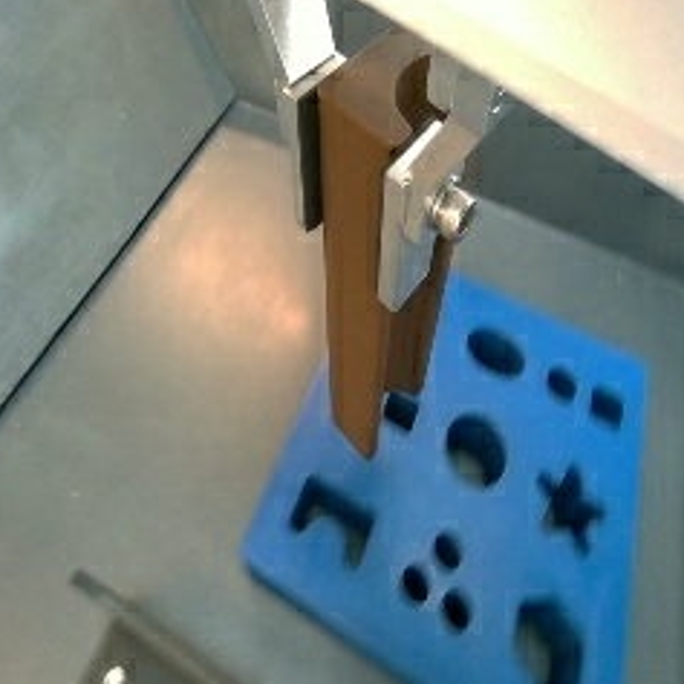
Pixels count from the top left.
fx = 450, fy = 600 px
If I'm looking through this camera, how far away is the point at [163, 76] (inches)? 19.5 inches
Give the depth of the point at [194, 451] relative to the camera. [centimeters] 36.7 centimeters
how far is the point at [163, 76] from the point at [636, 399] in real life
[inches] 20.4 inches
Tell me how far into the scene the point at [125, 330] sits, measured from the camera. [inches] 16.3 inches
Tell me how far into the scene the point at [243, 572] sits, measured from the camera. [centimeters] 32.9 centimeters
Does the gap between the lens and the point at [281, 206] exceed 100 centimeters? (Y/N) N
